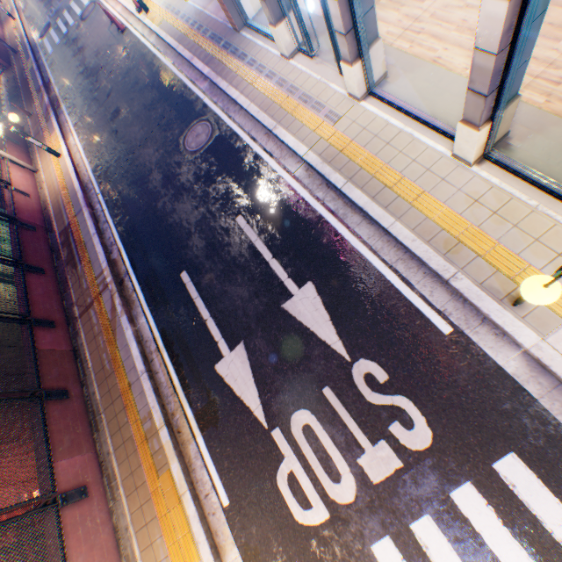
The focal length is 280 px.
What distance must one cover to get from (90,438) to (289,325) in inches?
228

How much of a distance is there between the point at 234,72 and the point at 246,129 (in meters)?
2.19

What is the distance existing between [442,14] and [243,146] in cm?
520

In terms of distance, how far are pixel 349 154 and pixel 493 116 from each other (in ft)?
8.43

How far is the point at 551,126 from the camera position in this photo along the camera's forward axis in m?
4.52

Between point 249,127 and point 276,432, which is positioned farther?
point 249,127

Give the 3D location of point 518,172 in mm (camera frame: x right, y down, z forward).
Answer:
(3784, -1728, 4477)

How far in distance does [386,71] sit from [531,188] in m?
3.95

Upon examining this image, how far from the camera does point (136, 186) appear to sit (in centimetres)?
962

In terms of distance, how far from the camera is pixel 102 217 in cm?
1002

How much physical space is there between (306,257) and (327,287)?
841 mm

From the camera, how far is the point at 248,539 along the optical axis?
16.5ft

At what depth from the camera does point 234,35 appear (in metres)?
9.12

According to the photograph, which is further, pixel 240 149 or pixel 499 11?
pixel 240 149

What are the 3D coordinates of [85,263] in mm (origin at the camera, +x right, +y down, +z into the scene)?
(-6475, -567, 9312)

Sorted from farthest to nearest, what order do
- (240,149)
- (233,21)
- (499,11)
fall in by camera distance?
1. (233,21)
2. (240,149)
3. (499,11)

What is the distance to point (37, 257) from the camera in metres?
9.64

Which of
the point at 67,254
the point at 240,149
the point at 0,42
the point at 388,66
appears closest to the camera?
the point at 388,66

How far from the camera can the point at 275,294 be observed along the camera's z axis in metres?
6.14

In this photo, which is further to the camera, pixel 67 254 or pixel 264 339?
pixel 67 254

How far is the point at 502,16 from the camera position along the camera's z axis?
2.85 meters

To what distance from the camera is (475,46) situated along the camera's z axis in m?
3.31

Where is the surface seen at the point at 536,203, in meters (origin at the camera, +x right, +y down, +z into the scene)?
(3.94, -1.20, 4.33)
